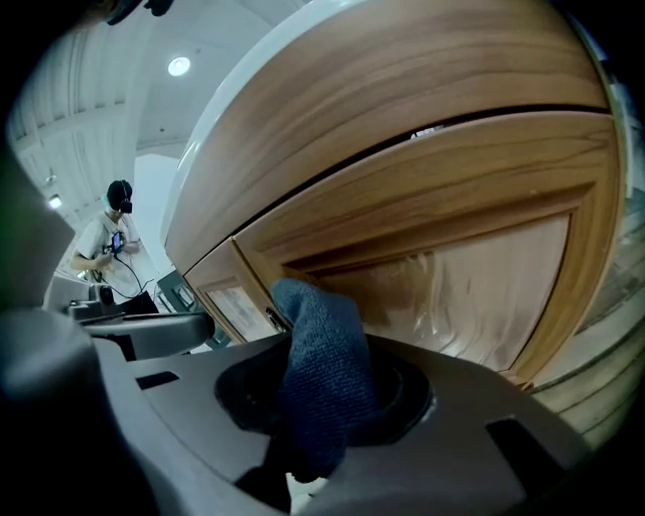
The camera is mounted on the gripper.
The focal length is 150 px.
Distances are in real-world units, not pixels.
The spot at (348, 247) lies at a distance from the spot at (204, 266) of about 19.7 cm.
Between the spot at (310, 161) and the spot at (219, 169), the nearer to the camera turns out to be the spot at (310, 161).
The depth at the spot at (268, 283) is 12.5 cm.
